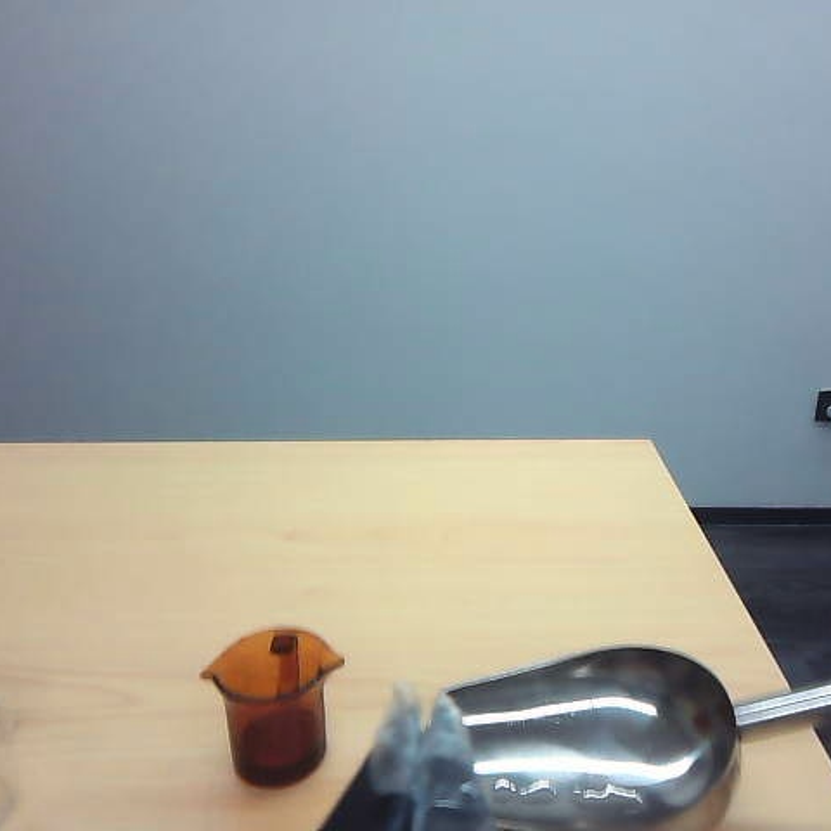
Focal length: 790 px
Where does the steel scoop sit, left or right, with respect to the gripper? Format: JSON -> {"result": "right"}
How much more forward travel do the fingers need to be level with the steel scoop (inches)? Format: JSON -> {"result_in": 8.3}
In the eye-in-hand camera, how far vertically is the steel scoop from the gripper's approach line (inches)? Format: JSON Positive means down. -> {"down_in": 11.5}
